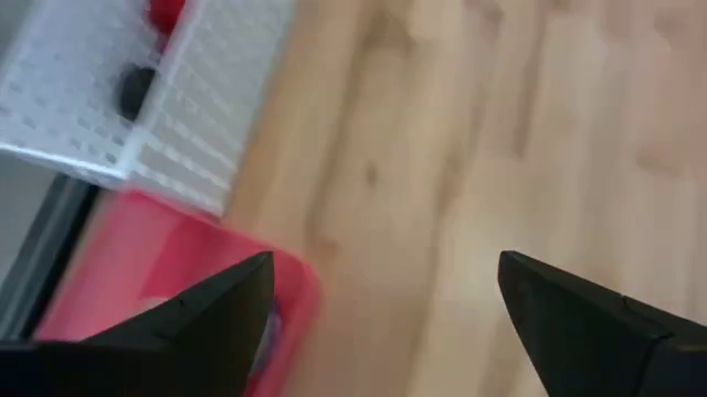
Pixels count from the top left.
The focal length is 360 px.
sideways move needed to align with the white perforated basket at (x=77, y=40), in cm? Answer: left: 25.6 cm
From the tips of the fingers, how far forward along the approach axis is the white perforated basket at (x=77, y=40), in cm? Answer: around 24.4 cm
